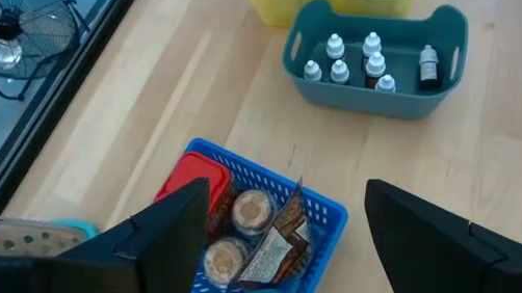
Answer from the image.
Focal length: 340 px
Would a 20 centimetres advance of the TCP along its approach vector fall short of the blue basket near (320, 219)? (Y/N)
N.

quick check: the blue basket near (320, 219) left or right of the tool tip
Right.

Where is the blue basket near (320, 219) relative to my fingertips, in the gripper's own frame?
Right 4.3 centimetres, down 10.6 centimetres, forward 14.0 centimetres.

